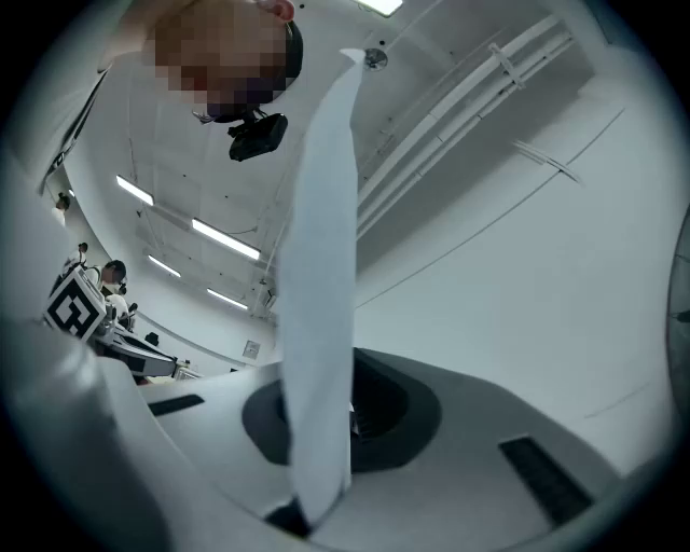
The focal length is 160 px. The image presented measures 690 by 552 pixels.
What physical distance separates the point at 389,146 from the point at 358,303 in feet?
5.814

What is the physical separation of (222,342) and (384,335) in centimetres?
578.0

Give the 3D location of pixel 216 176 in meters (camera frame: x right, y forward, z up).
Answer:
(-2.380, 2.249, 1.752)

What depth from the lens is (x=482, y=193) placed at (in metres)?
0.923

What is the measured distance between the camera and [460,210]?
3.488ft

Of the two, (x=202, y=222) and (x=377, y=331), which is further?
(x=202, y=222)

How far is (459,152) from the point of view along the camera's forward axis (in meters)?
1.272

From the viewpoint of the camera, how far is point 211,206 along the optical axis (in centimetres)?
272.5

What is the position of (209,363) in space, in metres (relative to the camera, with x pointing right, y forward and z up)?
(-4.451, 3.961, -2.986)

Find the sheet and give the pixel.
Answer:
(321, 270)

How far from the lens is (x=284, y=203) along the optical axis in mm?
2606

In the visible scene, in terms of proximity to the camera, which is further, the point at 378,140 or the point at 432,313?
the point at 378,140

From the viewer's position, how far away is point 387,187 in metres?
1.319

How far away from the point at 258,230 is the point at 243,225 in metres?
0.405

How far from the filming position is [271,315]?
5.137 meters

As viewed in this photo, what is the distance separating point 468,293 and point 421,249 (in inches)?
23.50

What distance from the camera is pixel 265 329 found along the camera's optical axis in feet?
17.850

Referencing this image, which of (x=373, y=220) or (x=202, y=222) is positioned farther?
(x=202, y=222)
